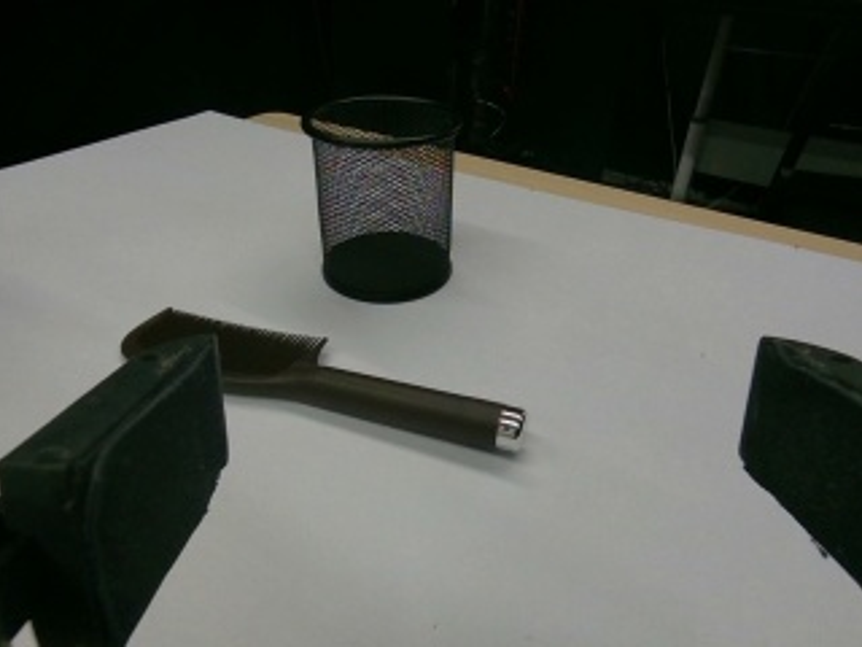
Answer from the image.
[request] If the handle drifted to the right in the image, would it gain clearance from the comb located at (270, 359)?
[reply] yes
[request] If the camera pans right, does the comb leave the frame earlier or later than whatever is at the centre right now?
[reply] earlier
